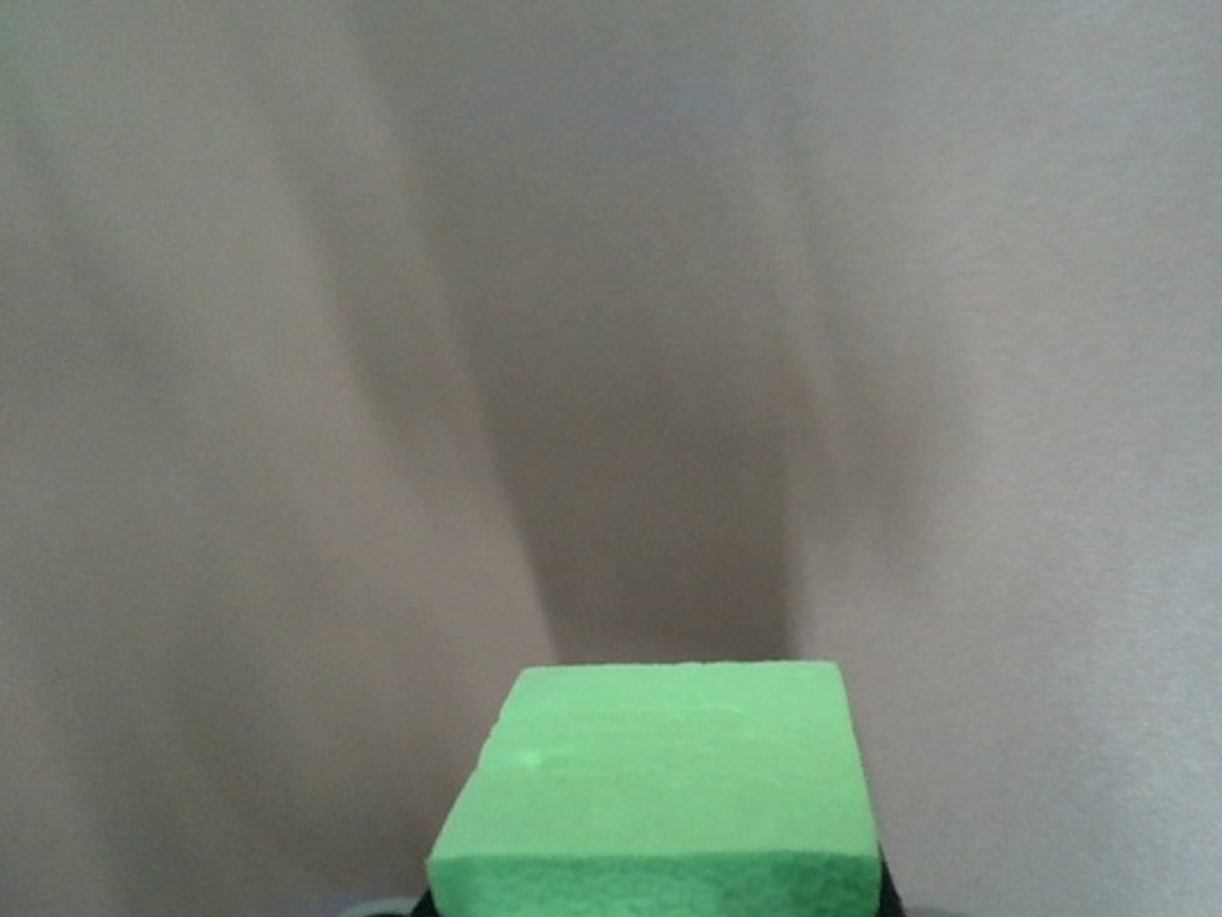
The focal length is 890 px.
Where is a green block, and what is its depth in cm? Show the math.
Location: (657, 872)
Edge pixels: (432, 875), (878, 875)
Span in pixels = 878 - 432 = 446 px
Real span ≈ 6.0 cm
Distance from the camera = focal length * real span / span in pixels = 890 * 6.0 / 446 = 12.0 cm
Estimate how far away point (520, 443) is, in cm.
22.3
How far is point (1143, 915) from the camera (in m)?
0.217
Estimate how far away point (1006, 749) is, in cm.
21.4
